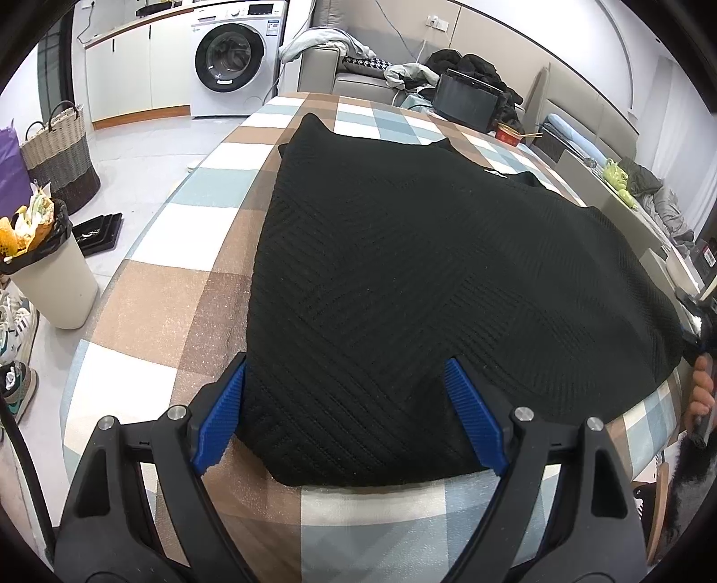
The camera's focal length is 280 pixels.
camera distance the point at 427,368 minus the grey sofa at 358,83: -1125 mm
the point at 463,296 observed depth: 171 mm
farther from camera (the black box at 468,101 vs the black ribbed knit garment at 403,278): the black box
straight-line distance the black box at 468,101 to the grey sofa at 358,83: 741 mm
